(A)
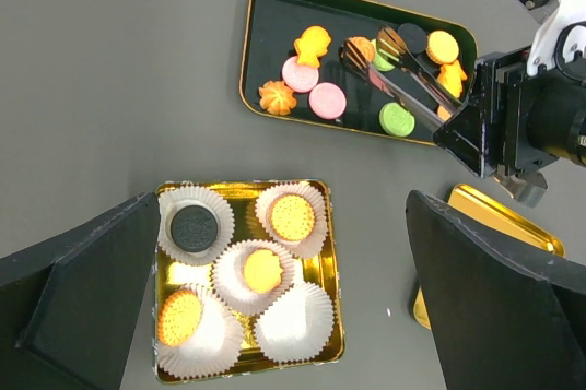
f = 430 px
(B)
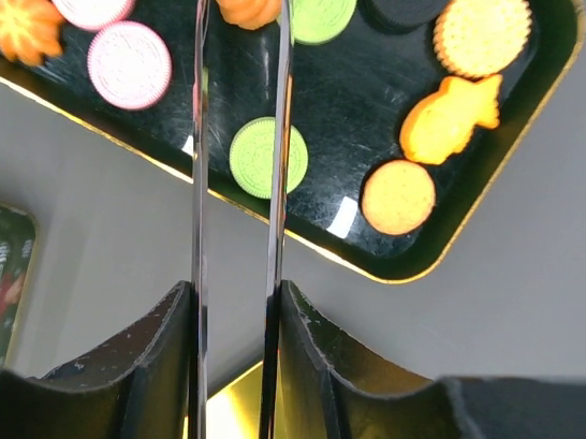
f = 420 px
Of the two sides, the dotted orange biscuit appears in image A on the left.
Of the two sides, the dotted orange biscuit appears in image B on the right.
